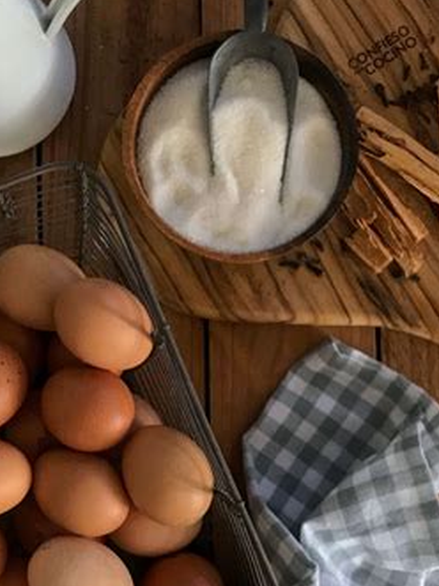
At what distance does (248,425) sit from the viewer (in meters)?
0.74

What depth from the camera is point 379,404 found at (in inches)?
28.8

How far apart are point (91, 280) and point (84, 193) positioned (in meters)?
0.10

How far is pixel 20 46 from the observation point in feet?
2.16

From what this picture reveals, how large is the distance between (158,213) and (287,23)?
0.17 meters

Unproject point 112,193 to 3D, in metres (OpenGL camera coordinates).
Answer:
(-0.06, 0.06, -0.65)

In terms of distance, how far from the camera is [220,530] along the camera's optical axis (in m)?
0.70

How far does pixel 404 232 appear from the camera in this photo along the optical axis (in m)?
0.73

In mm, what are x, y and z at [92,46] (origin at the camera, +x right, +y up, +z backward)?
(-85, 164, -769)

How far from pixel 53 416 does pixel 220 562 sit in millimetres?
159

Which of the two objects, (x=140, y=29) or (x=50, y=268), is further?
(x=140, y=29)

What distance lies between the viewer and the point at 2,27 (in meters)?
0.63

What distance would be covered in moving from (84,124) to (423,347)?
0.88ft

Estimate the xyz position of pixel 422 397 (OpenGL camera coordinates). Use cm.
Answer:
(13, -7, -72)

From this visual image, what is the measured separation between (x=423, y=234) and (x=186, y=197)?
0.15m

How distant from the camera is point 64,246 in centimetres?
75

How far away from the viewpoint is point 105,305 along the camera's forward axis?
0.61 metres

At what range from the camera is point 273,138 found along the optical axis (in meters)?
0.70

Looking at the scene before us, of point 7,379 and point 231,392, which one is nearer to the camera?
point 7,379

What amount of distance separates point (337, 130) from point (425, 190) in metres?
0.07
